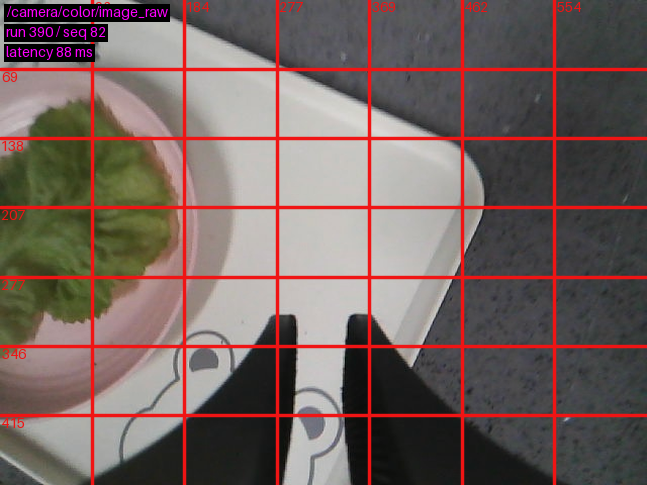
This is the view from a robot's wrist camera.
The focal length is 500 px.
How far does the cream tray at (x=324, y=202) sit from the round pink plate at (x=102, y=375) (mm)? I'd say 159 mm.
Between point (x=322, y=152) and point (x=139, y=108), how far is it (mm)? Best guess: 111 mm.
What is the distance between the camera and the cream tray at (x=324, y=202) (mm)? Close to 299 mm.
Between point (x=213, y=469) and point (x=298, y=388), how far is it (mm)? Straight line: 231 mm.
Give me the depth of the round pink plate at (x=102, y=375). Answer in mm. 282 mm or so.
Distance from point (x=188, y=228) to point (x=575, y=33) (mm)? roughly 260 mm
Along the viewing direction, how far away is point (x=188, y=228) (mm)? 288 mm from the camera.
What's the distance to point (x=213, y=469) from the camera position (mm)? 60 mm.
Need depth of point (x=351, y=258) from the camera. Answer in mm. It's roughly 293 mm from the lens.
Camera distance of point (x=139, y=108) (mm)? It's about 296 mm away.
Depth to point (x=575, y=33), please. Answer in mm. I'd estimate 308 mm.
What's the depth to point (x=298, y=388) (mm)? Estimated at 282 mm.
